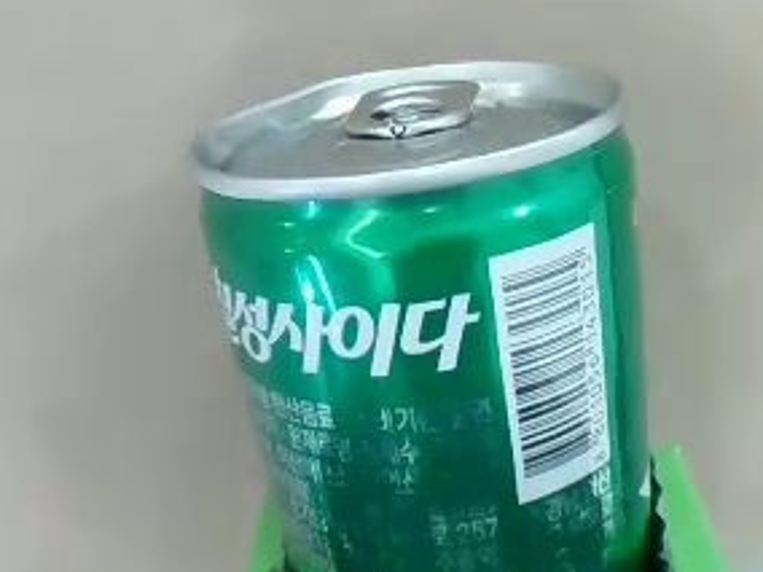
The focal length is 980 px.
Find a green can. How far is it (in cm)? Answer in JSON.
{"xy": [423, 226], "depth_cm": 9.6}
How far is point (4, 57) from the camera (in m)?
0.157
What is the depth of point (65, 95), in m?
0.161
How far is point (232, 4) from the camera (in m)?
0.159
